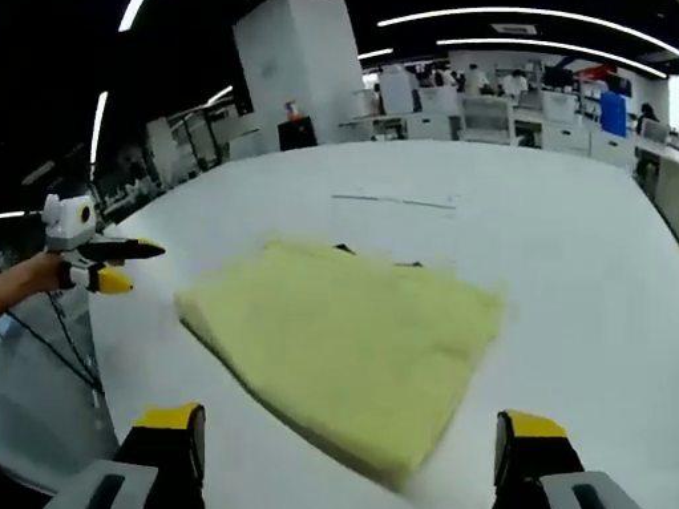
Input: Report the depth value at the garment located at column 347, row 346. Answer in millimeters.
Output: 248 millimeters
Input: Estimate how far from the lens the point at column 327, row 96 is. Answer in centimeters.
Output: 280.9 centimeters
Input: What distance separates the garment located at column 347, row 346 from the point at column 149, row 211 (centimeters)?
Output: 143.5 centimeters
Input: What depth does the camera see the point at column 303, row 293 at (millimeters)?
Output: 330 millimeters
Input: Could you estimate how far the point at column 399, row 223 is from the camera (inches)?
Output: 17.1 inches
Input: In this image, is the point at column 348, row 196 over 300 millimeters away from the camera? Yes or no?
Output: Yes
